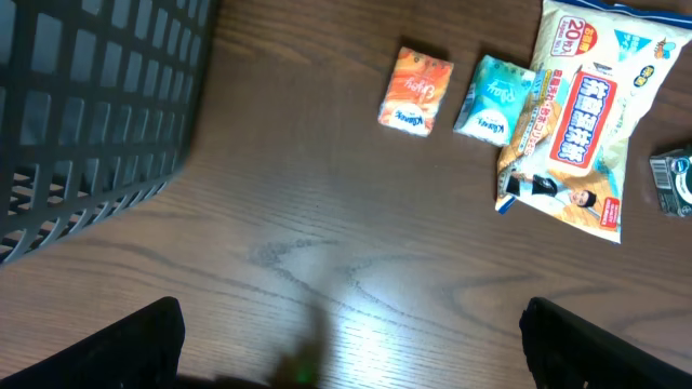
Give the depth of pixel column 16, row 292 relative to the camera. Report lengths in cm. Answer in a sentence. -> The distance between the lens and pixel column 16, row 292 is 41.6 centimetres.
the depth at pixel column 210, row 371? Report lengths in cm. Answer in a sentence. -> The distance from the camera to pixel column 210, row 371 is 41.5 centimetres.
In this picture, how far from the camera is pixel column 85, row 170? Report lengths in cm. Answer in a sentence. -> The range from the camera to pixel column 85, row 170 is 20.8 centimetres.
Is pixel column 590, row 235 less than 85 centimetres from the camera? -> yep
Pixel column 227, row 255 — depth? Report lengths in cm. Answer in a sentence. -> The estimated depth of pixel column 227, row 255 from the camera is 39.7 centimetres.
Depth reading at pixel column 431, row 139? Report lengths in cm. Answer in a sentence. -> The distance from the camera to pixel column 431, row 139 is 36.8 centimetres.
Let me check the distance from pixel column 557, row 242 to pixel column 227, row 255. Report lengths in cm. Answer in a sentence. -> Measured in 3D, the distance from pixel column 557, row 242 to pixel column 227, row 255 is 36.3 centimetres.
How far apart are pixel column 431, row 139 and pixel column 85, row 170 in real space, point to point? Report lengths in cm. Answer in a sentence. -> The segment joining pixel column 431, row 139 and pixel column 85, row 170 has a length of 29.5 centimetres.
